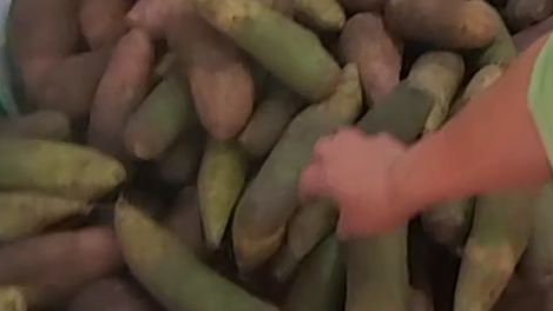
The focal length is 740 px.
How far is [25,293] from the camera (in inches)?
25.99

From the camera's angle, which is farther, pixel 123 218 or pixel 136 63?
pixel 136 63

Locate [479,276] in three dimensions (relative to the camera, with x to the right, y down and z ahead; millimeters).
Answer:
(177, 105, 649)

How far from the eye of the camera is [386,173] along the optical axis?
528 mm

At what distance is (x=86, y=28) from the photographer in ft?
3.08

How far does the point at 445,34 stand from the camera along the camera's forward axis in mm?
844

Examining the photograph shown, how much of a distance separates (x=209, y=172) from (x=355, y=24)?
9.90 inches

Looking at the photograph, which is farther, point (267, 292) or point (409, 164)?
point (267, 292)

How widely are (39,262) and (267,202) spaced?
21.7cm

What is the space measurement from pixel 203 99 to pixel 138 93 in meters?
0.10

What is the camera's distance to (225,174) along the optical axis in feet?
2.54

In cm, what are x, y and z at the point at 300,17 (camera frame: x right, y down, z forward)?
(2.9, -16.9, 89.5)

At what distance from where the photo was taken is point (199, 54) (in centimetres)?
77.3

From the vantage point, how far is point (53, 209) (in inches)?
28.12

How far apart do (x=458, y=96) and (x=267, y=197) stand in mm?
254

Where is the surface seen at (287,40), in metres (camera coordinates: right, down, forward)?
(0.011, -0.117, 0.745)

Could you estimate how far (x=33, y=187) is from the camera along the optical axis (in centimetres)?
74.4

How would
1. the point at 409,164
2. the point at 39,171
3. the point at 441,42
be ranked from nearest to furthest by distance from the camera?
the point at 409,164 → the point at 39,171 → the point at 441,42

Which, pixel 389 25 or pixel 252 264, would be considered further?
pixel 389 25

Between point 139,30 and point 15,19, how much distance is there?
17.9 centimetres

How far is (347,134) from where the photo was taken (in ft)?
2.09

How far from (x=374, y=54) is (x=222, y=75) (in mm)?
175

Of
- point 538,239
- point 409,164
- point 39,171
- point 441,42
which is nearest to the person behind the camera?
point 409,164
